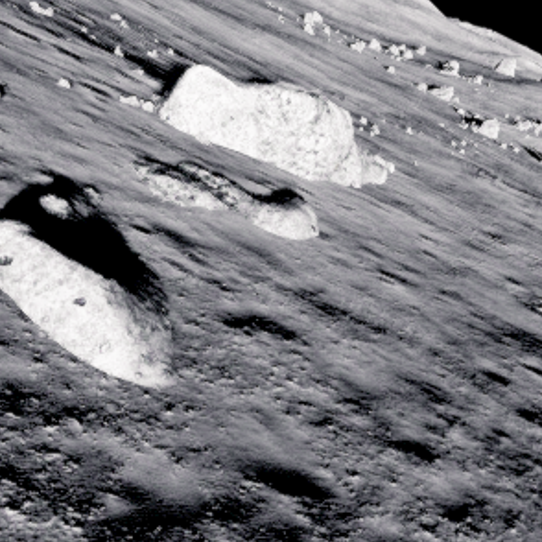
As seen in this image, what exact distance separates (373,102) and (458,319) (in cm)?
2745

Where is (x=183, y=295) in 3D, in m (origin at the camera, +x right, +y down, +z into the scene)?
(-1.30, 0.40, 9.14)

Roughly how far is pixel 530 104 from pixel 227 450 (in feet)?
266

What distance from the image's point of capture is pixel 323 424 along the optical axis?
25.3 ft

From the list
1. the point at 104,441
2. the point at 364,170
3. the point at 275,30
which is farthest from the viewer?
the point at 275,30

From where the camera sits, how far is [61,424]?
6.02 metres

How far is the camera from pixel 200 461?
6299 mm

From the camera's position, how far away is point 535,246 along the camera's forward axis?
921 inches

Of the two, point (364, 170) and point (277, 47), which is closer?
point (364, 170)

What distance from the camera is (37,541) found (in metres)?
4.84

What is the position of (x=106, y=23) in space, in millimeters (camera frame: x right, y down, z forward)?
(-6139, -9332, 23385)

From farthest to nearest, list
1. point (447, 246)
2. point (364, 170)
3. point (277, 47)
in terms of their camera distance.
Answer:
point (277, 47)
point (364, 170)
point (447, 246)

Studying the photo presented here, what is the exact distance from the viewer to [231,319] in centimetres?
909

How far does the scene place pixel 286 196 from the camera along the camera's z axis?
1534 centimetres

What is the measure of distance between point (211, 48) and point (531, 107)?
193 ft

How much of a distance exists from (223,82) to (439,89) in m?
49.0

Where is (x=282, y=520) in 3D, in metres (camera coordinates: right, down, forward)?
(0.14, 2.61, 6.02)

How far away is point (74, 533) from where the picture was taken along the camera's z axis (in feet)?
16.5

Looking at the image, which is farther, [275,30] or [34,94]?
[275,30]

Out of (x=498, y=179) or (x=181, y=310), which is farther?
(x=498, y=179)

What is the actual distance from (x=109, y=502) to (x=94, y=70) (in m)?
14.5

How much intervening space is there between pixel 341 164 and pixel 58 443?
14458 mm

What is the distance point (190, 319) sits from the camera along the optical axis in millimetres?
8634
